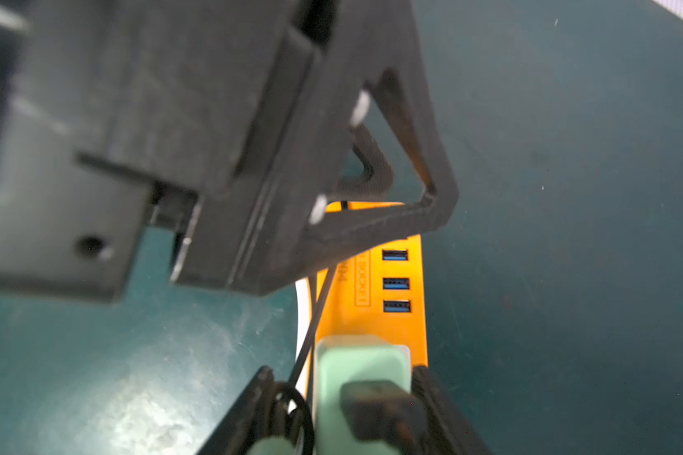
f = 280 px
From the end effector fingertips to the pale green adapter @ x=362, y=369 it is 2.5 cm.
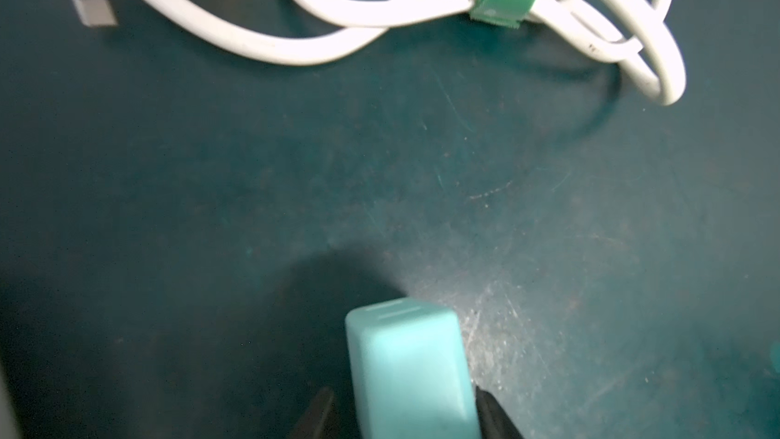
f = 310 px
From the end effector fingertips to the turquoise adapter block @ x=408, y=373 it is 2.8 cm.
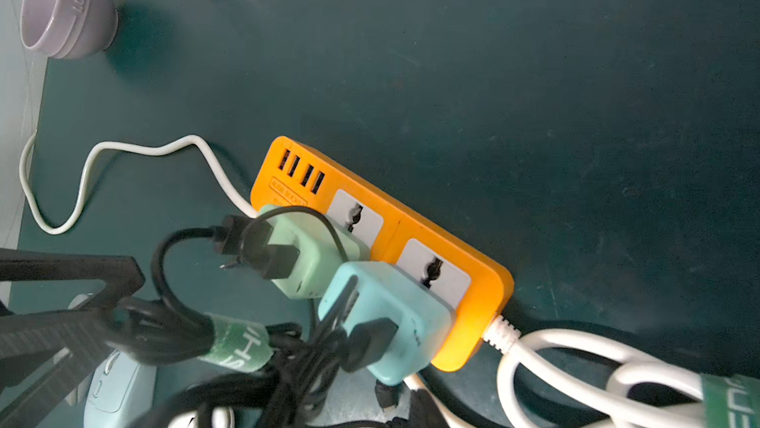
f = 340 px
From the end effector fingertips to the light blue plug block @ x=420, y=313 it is 4.8 cm.
